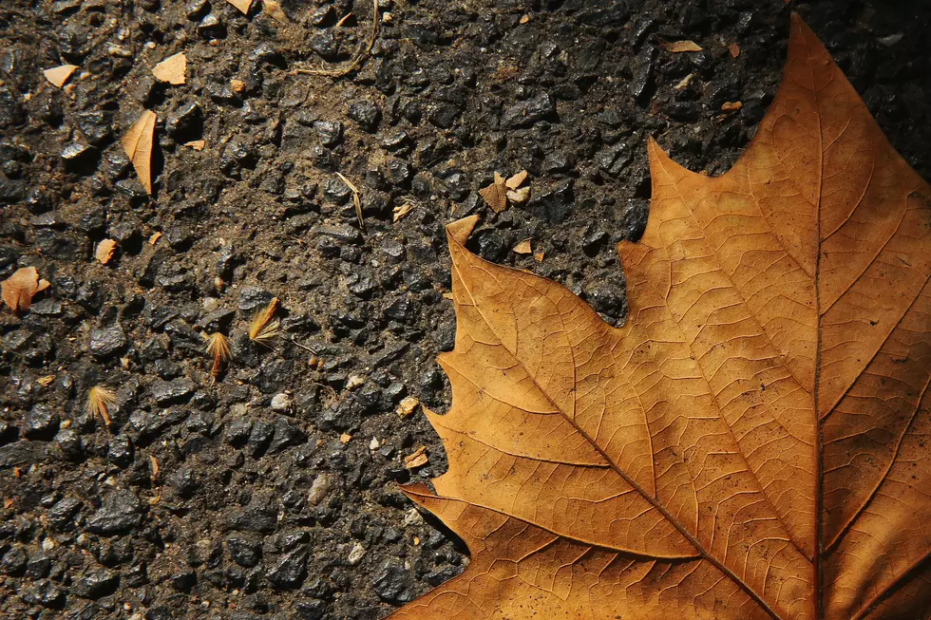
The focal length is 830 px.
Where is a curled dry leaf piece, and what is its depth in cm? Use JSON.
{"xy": [142, 147], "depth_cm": 19.5}
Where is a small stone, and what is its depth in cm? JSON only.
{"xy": [116, 514], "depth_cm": 18.1}
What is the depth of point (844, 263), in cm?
14.6
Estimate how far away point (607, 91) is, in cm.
18.7
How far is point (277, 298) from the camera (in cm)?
18.7
